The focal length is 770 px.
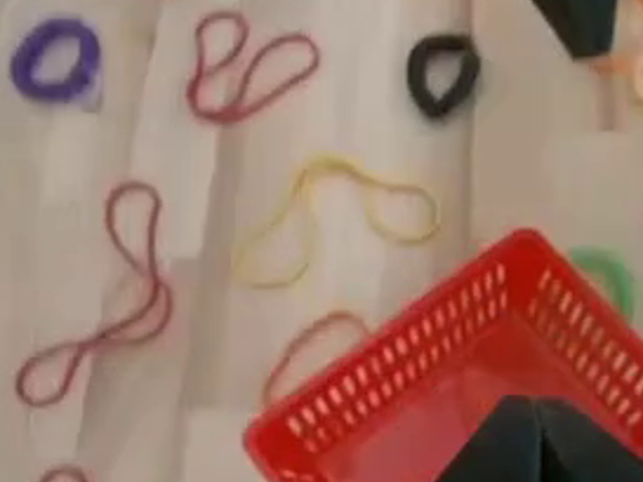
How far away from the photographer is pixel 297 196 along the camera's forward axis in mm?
416

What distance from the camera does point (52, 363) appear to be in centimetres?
39.9

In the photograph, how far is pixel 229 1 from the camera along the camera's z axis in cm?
48.0

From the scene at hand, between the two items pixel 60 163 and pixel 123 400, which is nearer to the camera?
pixel 123 400

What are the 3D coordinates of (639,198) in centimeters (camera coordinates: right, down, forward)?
(16.8, -2.3, 38.2)

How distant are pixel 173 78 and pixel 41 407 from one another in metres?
0.193

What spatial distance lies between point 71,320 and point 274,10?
0.692 feet

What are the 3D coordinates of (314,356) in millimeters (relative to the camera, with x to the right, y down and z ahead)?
(-2, 57, 376)

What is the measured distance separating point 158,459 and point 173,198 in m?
0.138

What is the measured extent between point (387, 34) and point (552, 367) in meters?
0.219

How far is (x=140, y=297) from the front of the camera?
0.406 meters

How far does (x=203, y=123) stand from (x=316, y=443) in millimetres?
198

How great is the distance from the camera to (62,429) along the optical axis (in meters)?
0.383

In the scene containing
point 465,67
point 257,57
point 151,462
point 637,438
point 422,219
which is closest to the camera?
point 637,438

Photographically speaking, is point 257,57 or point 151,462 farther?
point 257,57

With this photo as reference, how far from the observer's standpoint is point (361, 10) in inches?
18.22

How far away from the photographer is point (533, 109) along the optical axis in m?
0.417

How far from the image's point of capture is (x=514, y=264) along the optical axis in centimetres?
33.5

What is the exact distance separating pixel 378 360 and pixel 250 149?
0.530 ft

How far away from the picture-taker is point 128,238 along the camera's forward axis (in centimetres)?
42.2

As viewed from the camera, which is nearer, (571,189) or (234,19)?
(571,189)

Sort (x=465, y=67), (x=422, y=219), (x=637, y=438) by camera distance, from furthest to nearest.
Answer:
1. (x=465, y=67)
2. (x=422, y=219)
3. (x=637, y=438)

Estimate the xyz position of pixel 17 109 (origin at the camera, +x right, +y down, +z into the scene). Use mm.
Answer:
(-164, -72, 469)
